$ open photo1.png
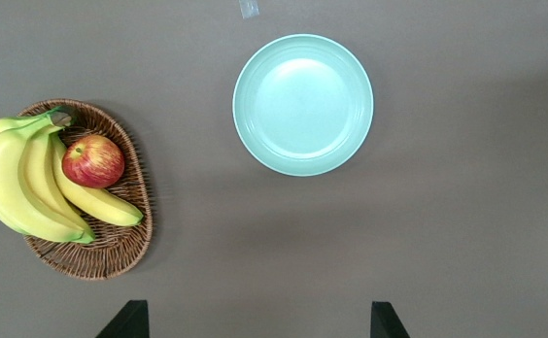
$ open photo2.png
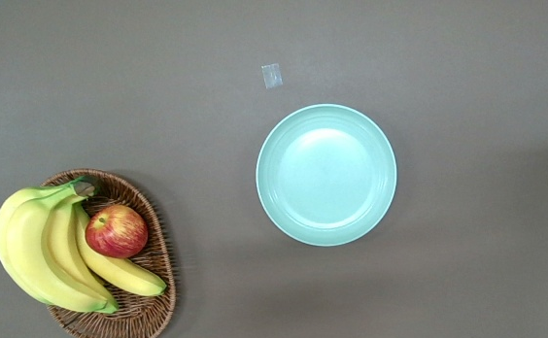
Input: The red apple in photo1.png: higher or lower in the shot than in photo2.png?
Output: higher
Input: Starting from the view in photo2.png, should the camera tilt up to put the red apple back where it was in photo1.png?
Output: no
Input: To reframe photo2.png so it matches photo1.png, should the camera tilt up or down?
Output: down
